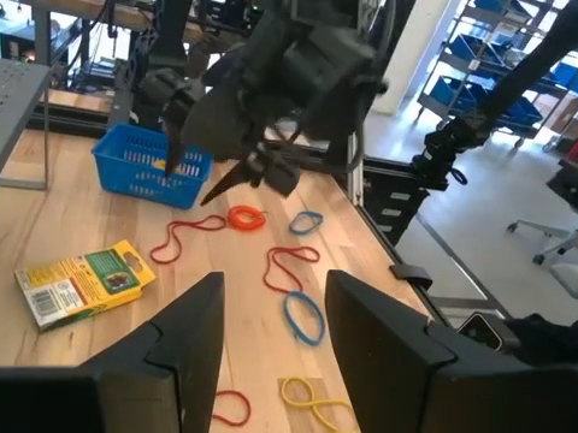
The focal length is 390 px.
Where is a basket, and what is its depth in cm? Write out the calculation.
Position in the image: (143, 184)
Endpoints: (92, 150), (203, 181)
Span in the image = sqrt((203 - 92)^2 + (181 - 150)^2) = 115 px
Actual span ≈ 15.0 cm
Depth = focal length * actual span / span in the image = 390 * 15.0 / 115 = 50.9 cm
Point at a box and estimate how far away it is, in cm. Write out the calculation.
Position in the image: (75, 288)
Endpoints: (27, 301), (147, 267)
Span in the image = sqrt((147 - 27)^2 + (301 - 267)^2) = 125 px
Actual span ≈ 11.4 cm
Depth = focal length * actual span / span in the image = 390 * 11.4 / 125 = 35.6 cm
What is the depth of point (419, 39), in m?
3.862
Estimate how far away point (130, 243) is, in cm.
45.7
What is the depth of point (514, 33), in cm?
395.6
